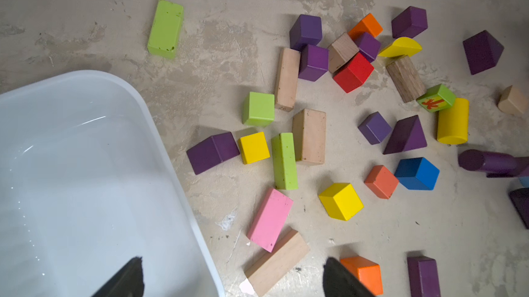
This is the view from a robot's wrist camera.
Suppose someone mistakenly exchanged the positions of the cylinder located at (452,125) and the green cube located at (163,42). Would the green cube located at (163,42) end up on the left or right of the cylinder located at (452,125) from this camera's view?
Right

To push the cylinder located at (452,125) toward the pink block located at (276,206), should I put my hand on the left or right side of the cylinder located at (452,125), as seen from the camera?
Right

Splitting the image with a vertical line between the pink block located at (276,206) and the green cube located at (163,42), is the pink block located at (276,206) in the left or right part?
Right

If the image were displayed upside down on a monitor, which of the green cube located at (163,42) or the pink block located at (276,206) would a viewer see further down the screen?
The green cube

